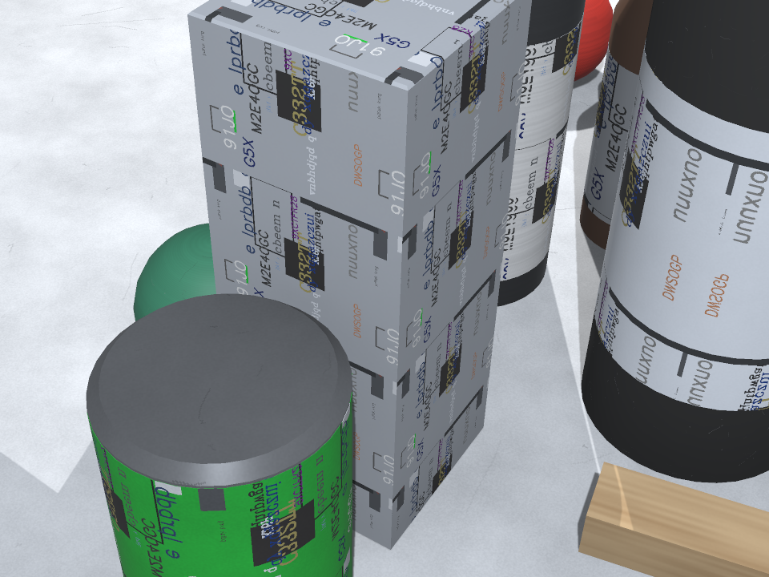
> From the camera, how far is the box at pixel (370,204)? Tell me briefly.
Around 0.313 meters.
> How much farther from the viewer is pixel (135,276) than the can at pixel (226,441)? Tell me briefly.
Approximately 0.217 meters.
> What's the distance from my viewpoint to pixel (152,543)? Tell me briefly.
Depth: 0.317 meters.
> If you measured from the camera, would pixel (673,262) or pixel (43,199) be closer? Tell me briefly.
It's pixel (673,262).
> camera to pixel (146,295) distance pls
Tell me briefly.
Around 0.431 meters.
> distance from the can at pixel (226,441) to pixel (231,296)? Tell me briefly.
Roughly 0.057 meters.
